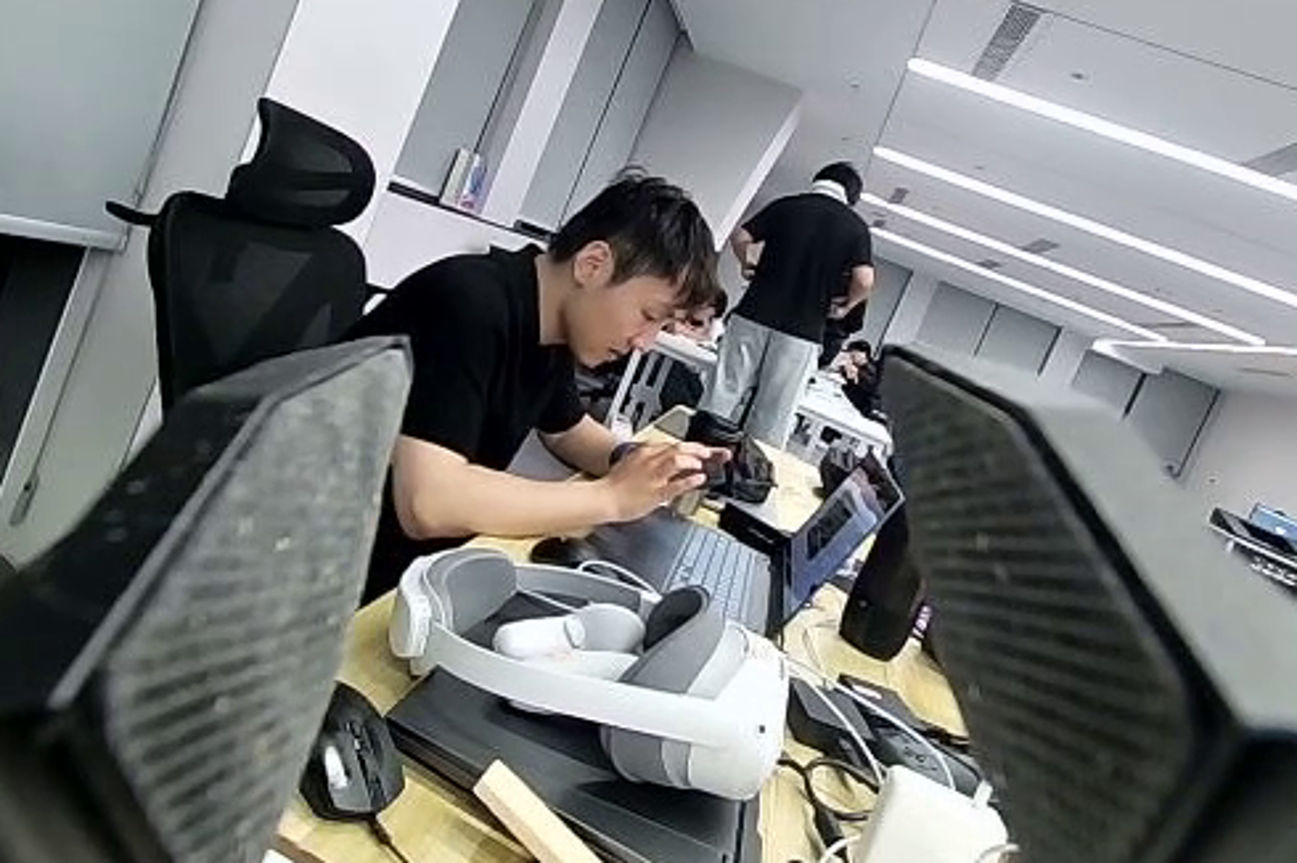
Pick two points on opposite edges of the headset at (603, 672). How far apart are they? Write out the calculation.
Real span ≈ 30.1 cm
Opposite edges: (389, 631), (784, 707)
Apparent span = sqrt((784 - 389)^2 + (707 - 631)^2) = 402 px
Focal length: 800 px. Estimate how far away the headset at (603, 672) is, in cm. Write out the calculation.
Distance = focal length * real span / apparent span = 800 * 30.1 / 402 = 59.9 cm
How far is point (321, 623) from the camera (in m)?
0.078
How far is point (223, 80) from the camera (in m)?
1.348
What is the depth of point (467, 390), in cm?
99.6
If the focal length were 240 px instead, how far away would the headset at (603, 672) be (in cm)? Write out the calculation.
Distance = focal length * real span / apparent span = 240 * 30.1 / 402 = 18.0 cm
